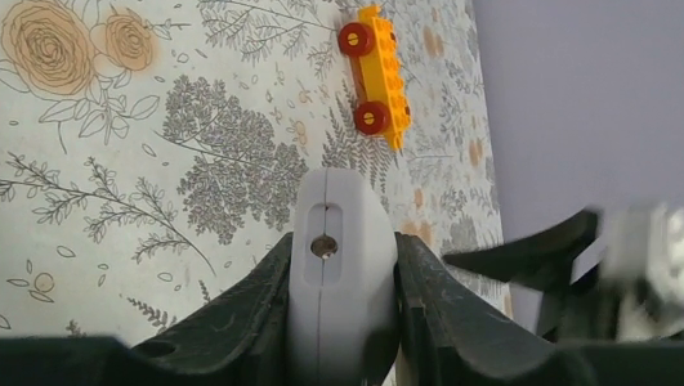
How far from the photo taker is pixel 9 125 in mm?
206

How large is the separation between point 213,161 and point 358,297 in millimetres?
213

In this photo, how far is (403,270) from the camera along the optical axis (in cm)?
11.5

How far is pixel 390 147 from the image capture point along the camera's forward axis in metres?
0.510

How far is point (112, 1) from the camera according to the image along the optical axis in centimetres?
25.2

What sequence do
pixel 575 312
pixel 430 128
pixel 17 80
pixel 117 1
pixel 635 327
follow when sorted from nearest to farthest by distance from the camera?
pixel 17 80, pixel 117 1, pixel 635 327, pixel 575 312, pixel 430 128

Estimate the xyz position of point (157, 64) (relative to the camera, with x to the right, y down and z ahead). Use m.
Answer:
(-0.090, -0.063, 0.272)

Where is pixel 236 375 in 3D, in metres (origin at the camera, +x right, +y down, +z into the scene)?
(-0.012, 0.020, 0.063)

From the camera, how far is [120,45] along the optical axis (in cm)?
25.3

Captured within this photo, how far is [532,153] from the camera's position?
854mm

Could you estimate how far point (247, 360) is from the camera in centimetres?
7.0

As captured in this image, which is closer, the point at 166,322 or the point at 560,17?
the point at 166,322

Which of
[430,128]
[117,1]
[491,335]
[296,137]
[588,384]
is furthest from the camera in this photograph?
[430,128]

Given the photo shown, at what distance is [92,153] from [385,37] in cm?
28.4

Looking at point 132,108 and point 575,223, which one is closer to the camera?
point 132,108

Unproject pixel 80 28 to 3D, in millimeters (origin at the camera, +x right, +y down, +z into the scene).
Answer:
(-111, -70, 236)

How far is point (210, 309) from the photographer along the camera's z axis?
94mm

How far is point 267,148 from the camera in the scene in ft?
1.121

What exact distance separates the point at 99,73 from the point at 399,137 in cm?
27.1

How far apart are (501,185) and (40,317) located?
764 millimetres

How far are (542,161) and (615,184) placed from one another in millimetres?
109

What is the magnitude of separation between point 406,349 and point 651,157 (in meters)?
0.796
